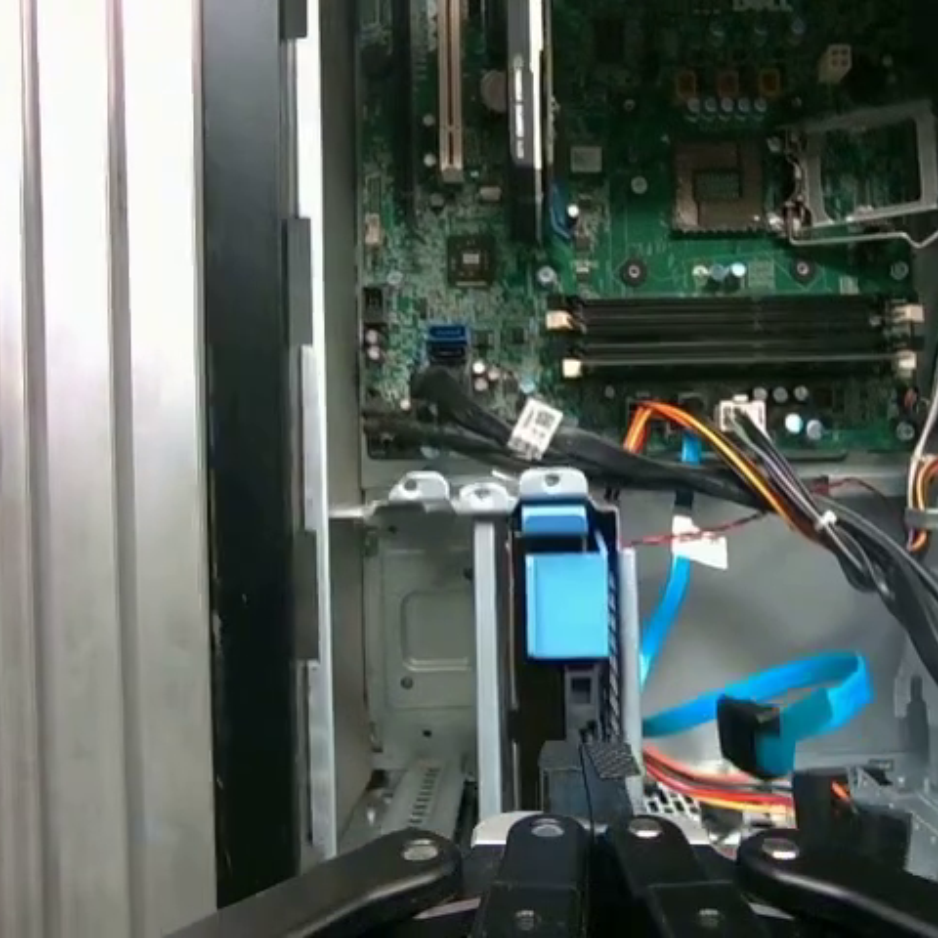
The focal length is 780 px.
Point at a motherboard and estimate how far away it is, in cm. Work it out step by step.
Position in the image: (630, 204)
Opposite edges: (360, 229), (931, 229)
Span in pixels = 931 − 360 = 571 px
Physical span ≈ 24.2 cm
Depth = focal length × physical span ÷ span in pixels = 780 × 24.2 ÷ 571 = 33.1 cm
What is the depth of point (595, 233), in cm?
34.1
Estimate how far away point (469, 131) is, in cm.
33.8
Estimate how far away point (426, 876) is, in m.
0.10
